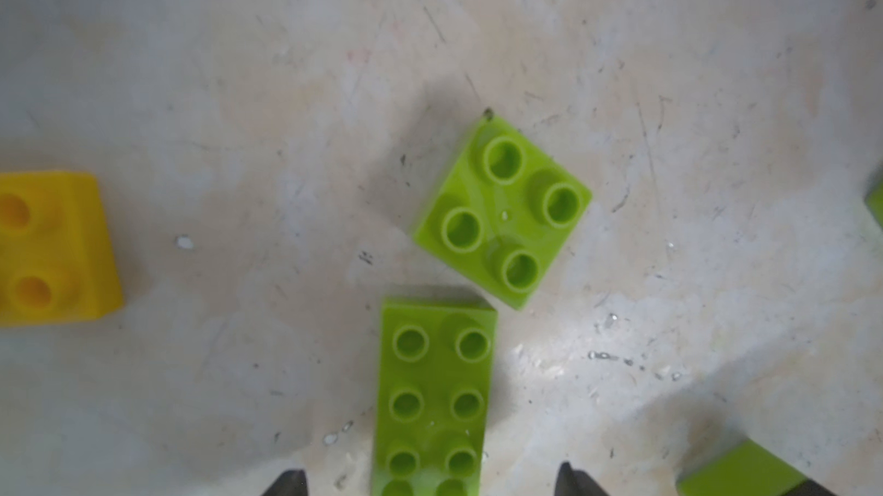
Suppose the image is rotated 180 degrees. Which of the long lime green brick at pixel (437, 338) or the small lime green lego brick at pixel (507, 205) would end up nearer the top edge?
the long lime green brick
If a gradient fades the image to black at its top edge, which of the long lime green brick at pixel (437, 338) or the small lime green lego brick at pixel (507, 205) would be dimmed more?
the small lime green lego brick
